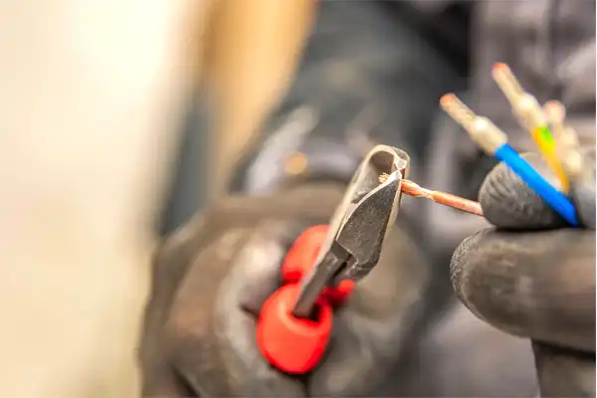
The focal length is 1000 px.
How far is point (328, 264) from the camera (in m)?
0.27
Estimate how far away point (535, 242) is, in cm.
23.8
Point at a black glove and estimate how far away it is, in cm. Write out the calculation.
Pixel: (236, 294)
Endpoints: (146, 311), (421, 298)
Apparent size = sqrt((421 - 146)**2 + (311 - 298)**2) = 275 px
True size ~ 9.3 cm
Depth = focal length * true size / apparent size = 1000 * 9.3 / 275 = 33.8 cm
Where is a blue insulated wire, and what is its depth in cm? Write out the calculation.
Pixel: (537, 183)
Endpoints: (499, 147), (577, 221)
Apparent size = sqrt((577 - 499)**2 + (221 - 147)**2) = 108 px
True size ~ 2.5 cm
Depth = focal length * true size / apparent size = 1000 * 2.5 / 108 = 23.1 cm
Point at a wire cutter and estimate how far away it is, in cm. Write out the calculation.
Pixel: (330, 265)
Endpoints: (273, 364), (400, 149)
Apparent size = sqrt((400 - 273)**2 + (364 - 149)**2) = 250 px
True size ~ 6.9 cm
Depth = focal length * true size / apparent size = 1000 * 6.9 / 250 = 27.6 cm
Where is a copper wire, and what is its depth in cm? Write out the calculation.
Pixel: (442, 198)
Endpoints: (402, 185), (482, 210)
Apparent size = sqrt((482 - 402)**2 + (210 - 185)**2) = 84 px
True size ~ 2.0 cm
Depth = focal length * true size / apparent size = 1000 * 2.0 / 84 = 23.8 cm
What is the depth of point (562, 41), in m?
0.43
